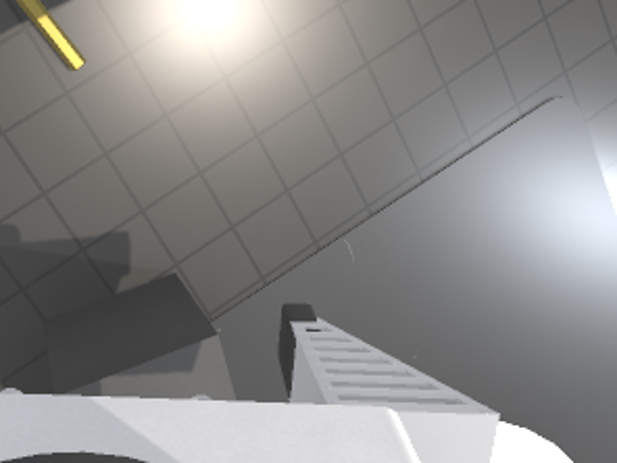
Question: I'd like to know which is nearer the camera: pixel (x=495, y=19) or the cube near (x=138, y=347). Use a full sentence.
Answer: Between pixel (x=495, y=19) and the cube near (x=138, y=347), the one closer to the camera is the cube near (x=138, y=347).

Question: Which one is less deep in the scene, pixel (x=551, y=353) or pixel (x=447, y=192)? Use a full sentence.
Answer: Between pixel (x=447, y=192) and pixel (x=551, y=353), the nearer to the camera turns out to be pixel (x=447, y=192).

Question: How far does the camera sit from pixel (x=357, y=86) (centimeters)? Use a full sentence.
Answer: From the look of it, pixel (x=357, y=86) is 28.0 centimeters from the camera.

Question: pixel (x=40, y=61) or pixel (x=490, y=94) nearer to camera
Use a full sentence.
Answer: Of pixel (x=490, y=94) and pixel (x=40, y=61), the one nearer the lens is pixel (x=40, y=61).

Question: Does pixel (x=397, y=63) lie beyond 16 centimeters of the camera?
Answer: yes

